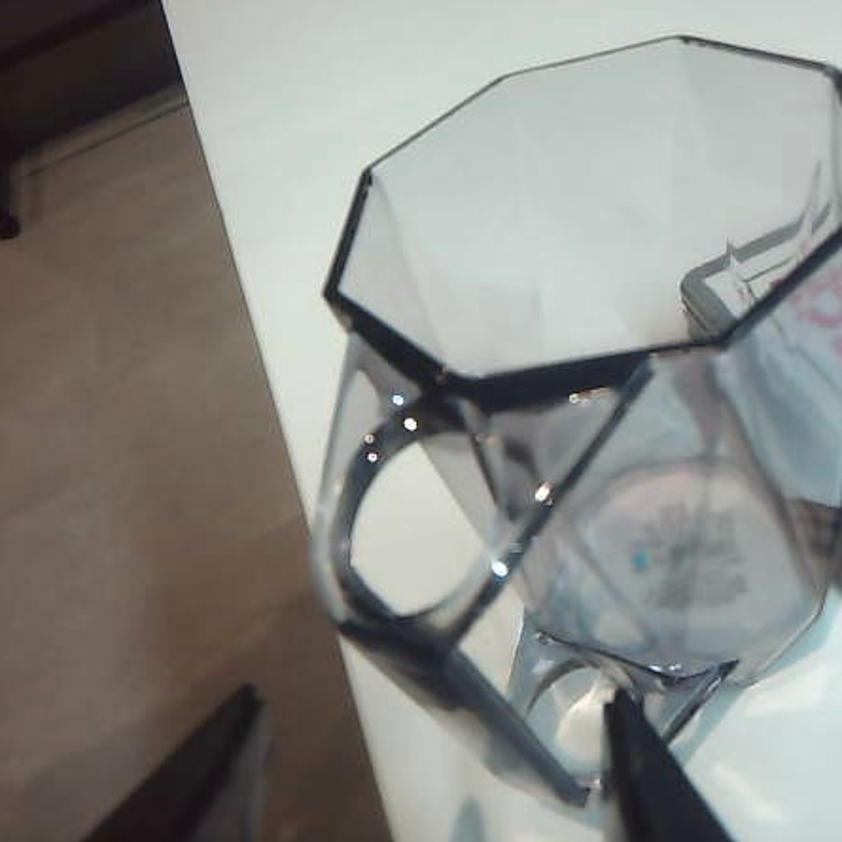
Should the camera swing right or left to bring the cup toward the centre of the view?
Right
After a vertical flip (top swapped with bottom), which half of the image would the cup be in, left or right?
Right
